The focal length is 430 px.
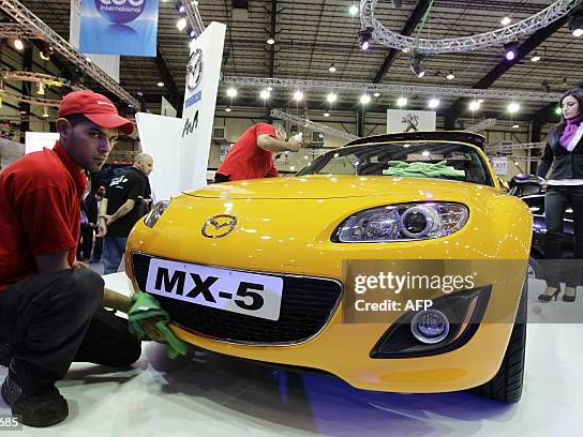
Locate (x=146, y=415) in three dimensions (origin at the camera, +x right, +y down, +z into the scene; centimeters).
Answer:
(-46, 62, 135)

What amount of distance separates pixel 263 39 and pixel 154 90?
695 cm

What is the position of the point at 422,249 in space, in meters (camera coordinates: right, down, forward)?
(0.36, 0.08, 1.19)

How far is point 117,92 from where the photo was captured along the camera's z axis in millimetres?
12913

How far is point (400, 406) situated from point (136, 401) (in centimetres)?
89

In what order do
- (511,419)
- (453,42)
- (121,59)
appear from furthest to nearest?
(121,59) > (453,42) > (511,419)

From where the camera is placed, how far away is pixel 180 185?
4513 mm

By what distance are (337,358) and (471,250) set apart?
0.48 m

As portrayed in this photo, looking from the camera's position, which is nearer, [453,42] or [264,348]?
[264,348]

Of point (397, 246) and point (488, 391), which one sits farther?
point (488, 391)

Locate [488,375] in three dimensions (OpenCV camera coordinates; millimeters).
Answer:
(569, 454, 1267)

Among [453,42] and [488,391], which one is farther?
[453,42]

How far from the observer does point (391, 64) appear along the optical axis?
14.5 meters

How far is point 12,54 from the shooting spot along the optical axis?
15.6m

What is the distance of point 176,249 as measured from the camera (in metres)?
1.41

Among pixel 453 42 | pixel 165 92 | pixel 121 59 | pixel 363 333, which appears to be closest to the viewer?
pixel 363 333

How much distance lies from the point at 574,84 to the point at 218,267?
740 inches

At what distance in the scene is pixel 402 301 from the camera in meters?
1.18

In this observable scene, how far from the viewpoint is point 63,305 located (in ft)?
4.09

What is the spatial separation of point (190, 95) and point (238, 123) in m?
16.4

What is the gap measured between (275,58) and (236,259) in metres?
14.3

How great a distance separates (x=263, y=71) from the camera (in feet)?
50.7

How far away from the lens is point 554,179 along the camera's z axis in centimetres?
311
